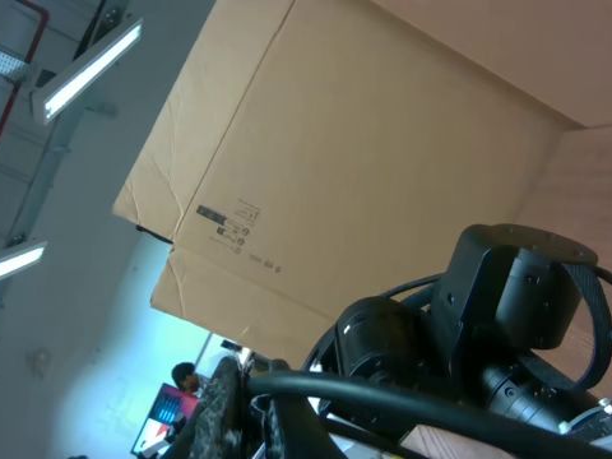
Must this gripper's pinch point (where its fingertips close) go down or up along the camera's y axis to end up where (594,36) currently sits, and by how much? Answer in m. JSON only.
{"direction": "up", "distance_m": 0.305}

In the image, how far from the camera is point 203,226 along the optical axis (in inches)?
34.70

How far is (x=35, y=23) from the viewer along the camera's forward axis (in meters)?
3.662

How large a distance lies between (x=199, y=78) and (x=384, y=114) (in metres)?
0.406

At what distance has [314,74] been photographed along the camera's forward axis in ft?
2.910

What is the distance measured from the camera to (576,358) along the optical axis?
0.675m

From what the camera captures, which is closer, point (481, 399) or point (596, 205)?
point (481, 399)

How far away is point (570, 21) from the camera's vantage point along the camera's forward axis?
0.606m

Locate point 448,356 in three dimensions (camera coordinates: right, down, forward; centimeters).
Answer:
(8.6, 7.8, 26.2)

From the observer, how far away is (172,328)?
13.549ft

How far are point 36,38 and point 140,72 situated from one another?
0.976 meters

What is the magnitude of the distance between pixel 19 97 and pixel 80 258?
1.684m

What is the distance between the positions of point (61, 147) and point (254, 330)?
153.94 inches

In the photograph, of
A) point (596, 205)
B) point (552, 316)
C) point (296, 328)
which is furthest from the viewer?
point (296, 328)

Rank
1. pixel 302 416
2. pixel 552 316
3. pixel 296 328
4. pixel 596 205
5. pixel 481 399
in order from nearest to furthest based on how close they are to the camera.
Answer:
pixel 302 416 < pixel 552 316 < pixel 481 399 < pixel 596 205 < pixel 296 328

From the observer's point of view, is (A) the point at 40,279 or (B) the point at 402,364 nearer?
(B) the point at 402,364

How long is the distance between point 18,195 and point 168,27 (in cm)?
226.4

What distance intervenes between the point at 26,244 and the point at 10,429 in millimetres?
1991

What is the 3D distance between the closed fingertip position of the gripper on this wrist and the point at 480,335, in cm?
19.8

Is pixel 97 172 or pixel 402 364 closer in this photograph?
pixel 402 364

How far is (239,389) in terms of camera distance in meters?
0.077

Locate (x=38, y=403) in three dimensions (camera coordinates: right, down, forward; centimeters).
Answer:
(-279.2, 182.5, 404.2)

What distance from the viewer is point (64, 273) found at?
4022 millimetres

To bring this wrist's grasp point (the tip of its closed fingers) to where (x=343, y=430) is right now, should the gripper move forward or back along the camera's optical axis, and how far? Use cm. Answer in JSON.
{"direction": "forward", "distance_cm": 15.7}

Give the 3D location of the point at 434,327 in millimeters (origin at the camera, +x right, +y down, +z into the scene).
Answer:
(83, 64, 280)

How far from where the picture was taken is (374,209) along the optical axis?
0.939 m

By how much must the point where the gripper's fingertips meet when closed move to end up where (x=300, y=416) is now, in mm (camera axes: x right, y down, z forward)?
(9, -4, -27)
